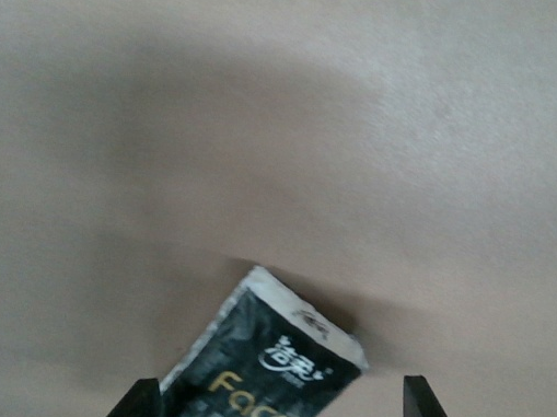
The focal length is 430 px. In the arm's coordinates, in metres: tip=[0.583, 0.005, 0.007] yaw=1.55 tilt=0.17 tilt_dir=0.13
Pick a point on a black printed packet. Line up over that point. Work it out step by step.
Black printed packet: at (264, 398)
Where the gripper would land: (282, 385)
Gap right in the picture ≈ -0.005 m
Gap up in the picture ≈ 0.007 m (measured parallel to the ground, though from here the point appears below the landing spot)
Picture right, in the arm's axes = (cos(yaw), sin(yaw)) = (cos(1.55), sin(1.55)) = (0.021, 1.000)
Picture up, in the arm's axes = (-sin(yaw), cos(yaw)) = (-1.000, 0.021)
Move = gap right · picture right + gap up · picture up = -0.005 · (0.021, 1.000) + 0.007 · (-1.000, 0.021) = (-0.007, -0.005) m
New position = tip + move = (0.583, 0.005) + (-0.007, -0.005) = (0.576, 0.000) m
Distance to move = √((-0.007)² + (-0.005)²) = 0.009 m
Lined up already (within 0.02 m)? 0.009 < 0.02, so yes
